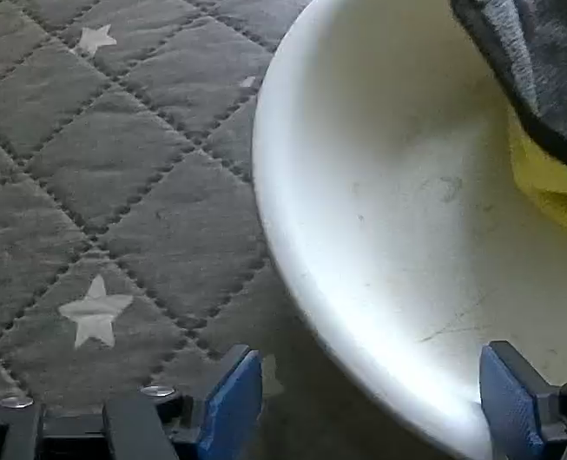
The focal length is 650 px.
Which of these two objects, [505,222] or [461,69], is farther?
[461,69]

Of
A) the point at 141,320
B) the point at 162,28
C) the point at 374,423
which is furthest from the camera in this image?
the point at 162,28

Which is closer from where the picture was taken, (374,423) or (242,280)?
(374,423)

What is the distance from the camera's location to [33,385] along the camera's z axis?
0.203m

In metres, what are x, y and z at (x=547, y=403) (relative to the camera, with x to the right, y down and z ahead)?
(0.043, 0.029, 0.098)

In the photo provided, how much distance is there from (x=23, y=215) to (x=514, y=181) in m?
0.185

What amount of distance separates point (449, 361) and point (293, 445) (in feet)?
0.174

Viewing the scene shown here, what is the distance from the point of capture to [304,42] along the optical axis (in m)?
0.212

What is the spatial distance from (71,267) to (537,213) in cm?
16.6

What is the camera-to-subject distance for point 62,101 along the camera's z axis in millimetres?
266

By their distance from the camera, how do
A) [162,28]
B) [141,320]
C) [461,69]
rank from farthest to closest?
1. [162,28]
2. [461,69]
3. [141,320]

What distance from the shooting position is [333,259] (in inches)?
7.14

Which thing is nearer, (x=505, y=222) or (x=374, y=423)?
(x=374, y=423)

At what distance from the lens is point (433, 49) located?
238 mm

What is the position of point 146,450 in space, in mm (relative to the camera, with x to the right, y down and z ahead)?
(-19, 30, 84)

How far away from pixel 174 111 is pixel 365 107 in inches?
3.13

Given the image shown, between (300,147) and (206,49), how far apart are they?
0.329ft

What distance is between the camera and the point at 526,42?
0.665ft

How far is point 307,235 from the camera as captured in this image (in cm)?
17.8

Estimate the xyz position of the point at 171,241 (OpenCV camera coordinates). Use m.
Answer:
(-0.040, 0.004, 0.226)

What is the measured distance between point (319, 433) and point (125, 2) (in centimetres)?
21.9

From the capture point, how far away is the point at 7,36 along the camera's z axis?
0.963 feet

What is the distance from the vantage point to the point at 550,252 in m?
0.207
